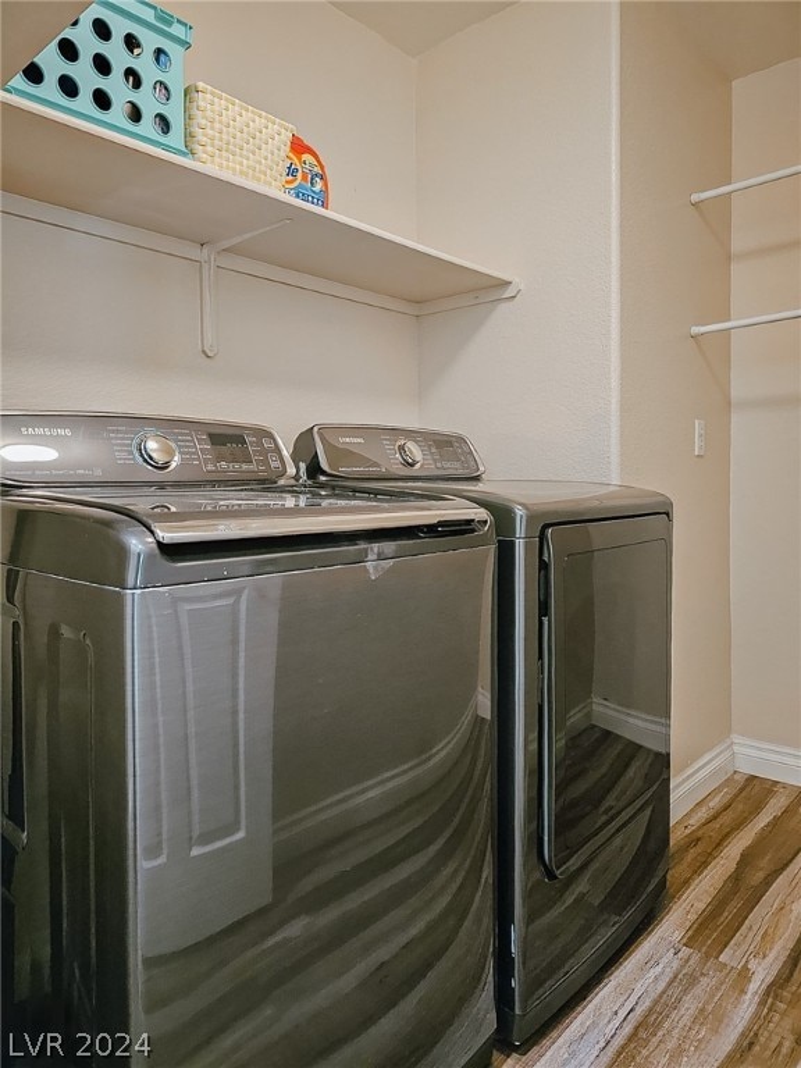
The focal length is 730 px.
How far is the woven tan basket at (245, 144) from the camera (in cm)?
147.8
